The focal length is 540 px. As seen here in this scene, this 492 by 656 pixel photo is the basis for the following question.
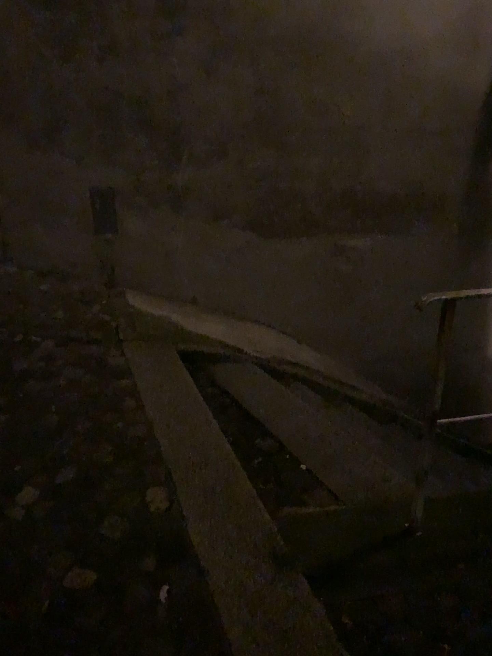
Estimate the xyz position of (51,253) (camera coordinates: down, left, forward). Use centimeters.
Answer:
(-45, 130, 364)

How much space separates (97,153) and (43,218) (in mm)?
565

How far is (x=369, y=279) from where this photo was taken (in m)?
3.64

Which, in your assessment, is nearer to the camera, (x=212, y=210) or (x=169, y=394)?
(x=169, y=394)

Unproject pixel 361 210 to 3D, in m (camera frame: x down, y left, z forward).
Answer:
(-0.70, -0.74, 3.46)

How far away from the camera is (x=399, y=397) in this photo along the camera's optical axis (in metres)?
3.89

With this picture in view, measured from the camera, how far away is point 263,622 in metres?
1.46

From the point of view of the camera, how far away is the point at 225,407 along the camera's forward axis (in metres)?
2.71

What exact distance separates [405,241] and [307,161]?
2.67 feet

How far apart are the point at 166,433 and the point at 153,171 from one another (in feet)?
6.14

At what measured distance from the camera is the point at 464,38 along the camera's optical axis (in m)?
3.02

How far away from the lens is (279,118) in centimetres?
327

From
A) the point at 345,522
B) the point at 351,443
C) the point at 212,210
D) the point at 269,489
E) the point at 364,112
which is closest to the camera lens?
the point at 345,522

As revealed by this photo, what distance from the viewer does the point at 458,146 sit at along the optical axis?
325 cm

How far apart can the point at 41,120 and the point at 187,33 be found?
105 centimetres

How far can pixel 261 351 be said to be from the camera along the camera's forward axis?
3586mm

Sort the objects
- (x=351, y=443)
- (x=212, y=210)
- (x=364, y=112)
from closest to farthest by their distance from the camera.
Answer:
(x=351, y=443), (x=364, y=112), (x=212, y=210)

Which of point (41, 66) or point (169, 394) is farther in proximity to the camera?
point (41, 66)

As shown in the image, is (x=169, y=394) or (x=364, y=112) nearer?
(x=169, y=394)

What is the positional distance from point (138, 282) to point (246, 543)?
2.36 m

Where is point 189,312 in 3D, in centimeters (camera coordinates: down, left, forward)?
(-6, 38, 377)

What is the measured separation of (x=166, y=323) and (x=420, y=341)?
5.78 feet

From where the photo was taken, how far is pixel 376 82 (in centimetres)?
314
